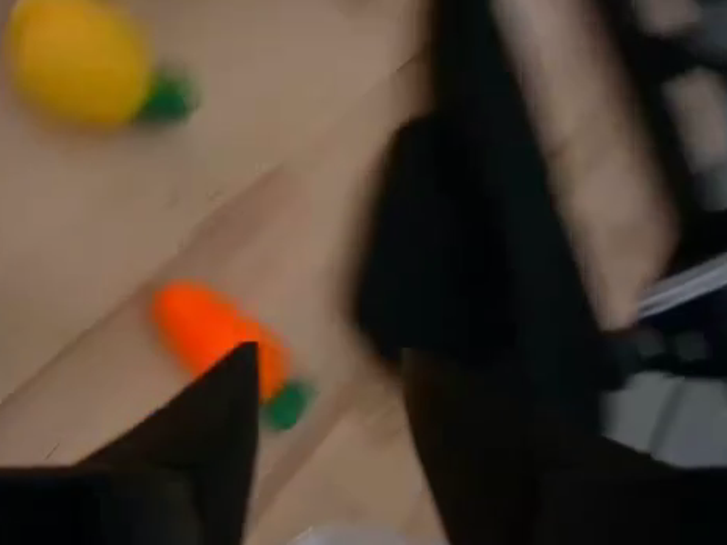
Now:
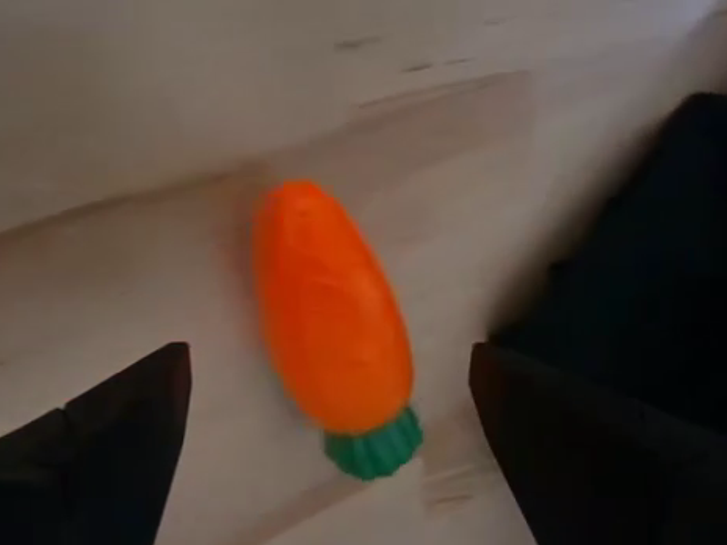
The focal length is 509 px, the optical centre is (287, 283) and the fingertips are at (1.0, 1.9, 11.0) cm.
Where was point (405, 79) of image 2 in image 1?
[210, 204]
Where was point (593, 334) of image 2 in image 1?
[404, 290]
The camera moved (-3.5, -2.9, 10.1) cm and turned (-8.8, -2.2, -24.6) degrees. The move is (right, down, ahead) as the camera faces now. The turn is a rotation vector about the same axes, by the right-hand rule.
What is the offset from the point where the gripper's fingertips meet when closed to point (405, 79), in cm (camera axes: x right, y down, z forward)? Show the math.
In image 1: (210, 204)
Lens distortion: small
Corrected for the turn = (210, 204) rotated by (8.8, 2.2, 24.6) degrees = (285, 102)
Disparity in x = 285 − 405 = -120 px
Pixels from centre = 285 − 287 = -2 px
Depth = (focal length × move right − pixels from centre × move ahead) ÷ disparity = (509 × (-3.5) − (-2) × 10.1) ÷ (-120) = (-1781.5 − (-20.2)) ÷ (-120) = -1761.3 ÷ (-120) = 14.7 cm
Right of the camera = (x − centre x) × depth ÷ focal length = (405 − 287) × 14.7 ÷ 509 = 3.4 cm
Down from the camera = (y − centre y) × depth ÷ focal length = (79 − 283) × 14.7 ÷ 509 = -5.9 cm
Offset = (right, down, depth) − fingertips = (3.4, -5.9, 14.7) − (1.0, 1.9, 11.0) = (2.4, -7.8, 3.7) cm
Would closing now pinch that exact spot? no
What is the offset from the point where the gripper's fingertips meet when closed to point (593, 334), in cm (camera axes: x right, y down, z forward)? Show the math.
In image 1: (404, 290)
Lens distortion: small
Corrected for the turn = (404, 290) rotated by (8.8, 2.2, 24.6) degrees = (427, 267)
Disparity in x = 427 − 593 = -166 px
Pixels from centre = 427 − 287 = 140 px
Depth = (focal length × move right − pixels from centre × move ahead) ÷ disparity = (509 × (-3.5) − 140 × 10.1) ÷ (-166) = (-1781.5 − 1414) ÷ (-166) = -3195.5 ÷ (-166) = 19.2 cm
Right of the camera ≈ 11.7 cm
Down from the camera ≈ 1.9 cm
Offset = (right, down, depth) − fingertips = (11.7, 1.9, 19.2) − (1.0, 1.9, 11.0) = (10.7, 0.0, 8.2) cm
Would closing now pinch that exact spot? no
